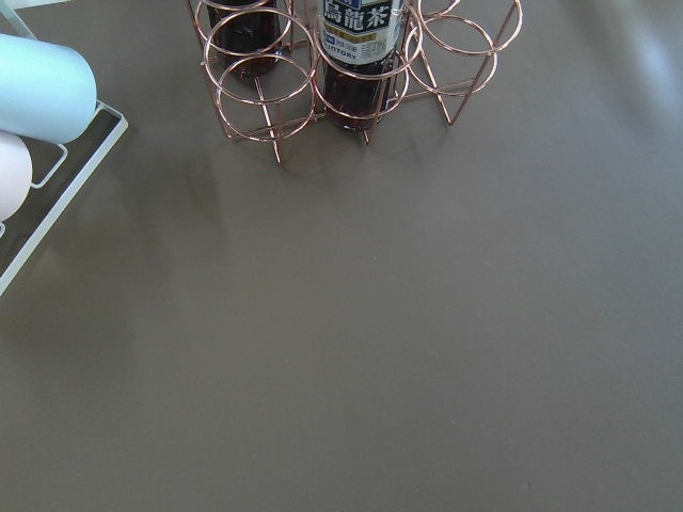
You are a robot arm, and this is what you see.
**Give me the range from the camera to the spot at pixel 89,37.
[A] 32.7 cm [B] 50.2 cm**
[B] 50.2 cm

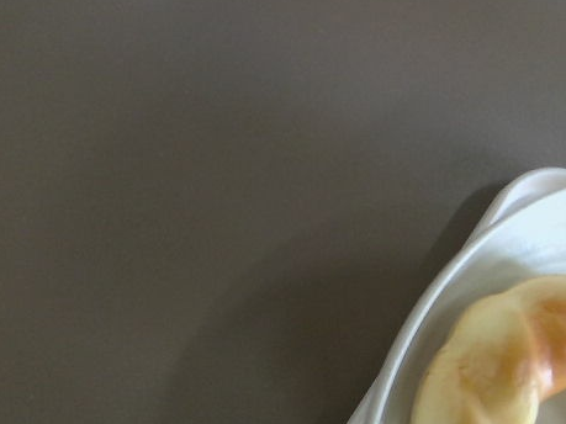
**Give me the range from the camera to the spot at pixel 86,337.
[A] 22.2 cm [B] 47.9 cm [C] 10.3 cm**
[A] 22.2 cm

